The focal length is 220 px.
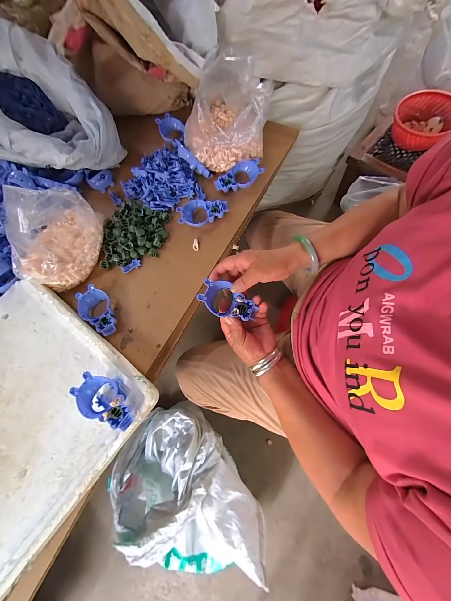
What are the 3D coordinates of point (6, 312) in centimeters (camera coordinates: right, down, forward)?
(-42.4, 2.4, 43.2)

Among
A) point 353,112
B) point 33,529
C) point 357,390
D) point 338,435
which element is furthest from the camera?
point 353,112

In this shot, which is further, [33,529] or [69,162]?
[69,162]

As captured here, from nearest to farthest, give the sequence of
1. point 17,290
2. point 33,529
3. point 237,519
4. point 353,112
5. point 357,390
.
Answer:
point 357,390, point 33,529, point 17,290, point 237,519, point 353,112

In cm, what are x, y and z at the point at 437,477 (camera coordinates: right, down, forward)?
(13.9, 11.5, 14.5)

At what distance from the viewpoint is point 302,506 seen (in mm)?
688

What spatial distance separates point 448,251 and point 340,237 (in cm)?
17.7

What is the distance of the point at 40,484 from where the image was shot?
0.339 meters

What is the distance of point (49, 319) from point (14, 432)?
189 mm

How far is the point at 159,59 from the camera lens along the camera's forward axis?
38.8 centimetres

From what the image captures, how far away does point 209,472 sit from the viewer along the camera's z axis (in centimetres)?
53.6

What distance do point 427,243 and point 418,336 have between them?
0.079 metres

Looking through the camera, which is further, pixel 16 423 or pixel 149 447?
pixel 149 447

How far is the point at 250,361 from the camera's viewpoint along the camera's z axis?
37.2 centimetres

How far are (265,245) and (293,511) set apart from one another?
31.60 inches

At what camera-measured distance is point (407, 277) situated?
0.190m

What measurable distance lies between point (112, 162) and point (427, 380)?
0.667m

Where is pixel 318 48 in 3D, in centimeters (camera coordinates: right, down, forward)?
(19.5, -52.7, 46.6)

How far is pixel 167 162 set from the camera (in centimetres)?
51.2

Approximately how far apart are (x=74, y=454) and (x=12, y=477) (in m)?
0.100

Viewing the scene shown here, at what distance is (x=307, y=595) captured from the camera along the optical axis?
623mm

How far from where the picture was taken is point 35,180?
1.657 ft
